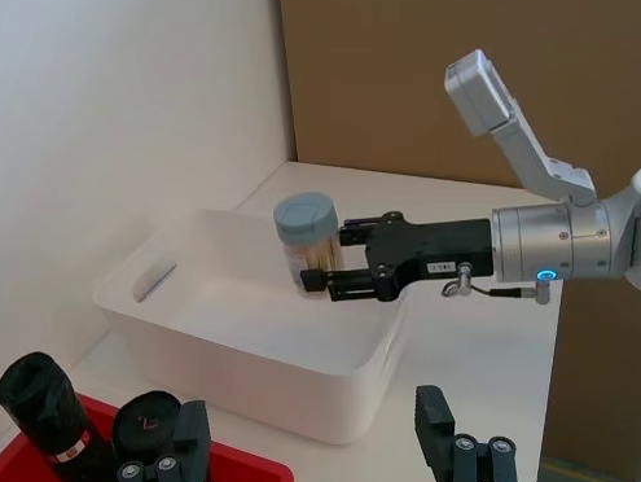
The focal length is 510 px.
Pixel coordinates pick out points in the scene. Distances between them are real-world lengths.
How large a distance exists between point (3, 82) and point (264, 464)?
40.8cm

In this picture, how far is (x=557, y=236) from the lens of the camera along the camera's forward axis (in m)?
0.362

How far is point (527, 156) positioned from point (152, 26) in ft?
1.580

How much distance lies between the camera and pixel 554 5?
0.667 metres

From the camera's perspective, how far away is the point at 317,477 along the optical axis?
44.7 centimetres

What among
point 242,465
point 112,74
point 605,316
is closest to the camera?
point 242,465

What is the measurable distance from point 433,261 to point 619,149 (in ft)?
1.611

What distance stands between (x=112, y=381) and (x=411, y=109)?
59.1 cm

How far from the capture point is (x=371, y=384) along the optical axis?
1.399 ft

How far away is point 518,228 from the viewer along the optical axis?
0.373 m

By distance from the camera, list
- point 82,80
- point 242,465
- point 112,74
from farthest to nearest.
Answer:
1. point 112,74
2. point 82,80
3. point 242,465

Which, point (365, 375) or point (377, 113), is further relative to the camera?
point (377, 113)

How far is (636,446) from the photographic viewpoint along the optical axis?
102.1 cm

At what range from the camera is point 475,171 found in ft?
2.747

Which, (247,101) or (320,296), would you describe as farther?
(247,101)

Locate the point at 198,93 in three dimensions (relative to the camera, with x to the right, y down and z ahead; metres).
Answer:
(-0.173, -0.208, 0.714)

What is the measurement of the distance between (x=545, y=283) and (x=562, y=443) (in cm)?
88.9

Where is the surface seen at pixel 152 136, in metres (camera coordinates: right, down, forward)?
(-0.216, -0.134, 0.643)

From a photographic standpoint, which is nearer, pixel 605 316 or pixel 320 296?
pixel 320 296

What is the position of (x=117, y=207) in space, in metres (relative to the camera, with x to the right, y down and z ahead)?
(-0.247, -0.040, 0.606)

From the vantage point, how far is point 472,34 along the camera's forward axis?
2.385 feet

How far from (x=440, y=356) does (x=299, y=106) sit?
0.538m

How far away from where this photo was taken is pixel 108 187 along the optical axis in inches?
23.13
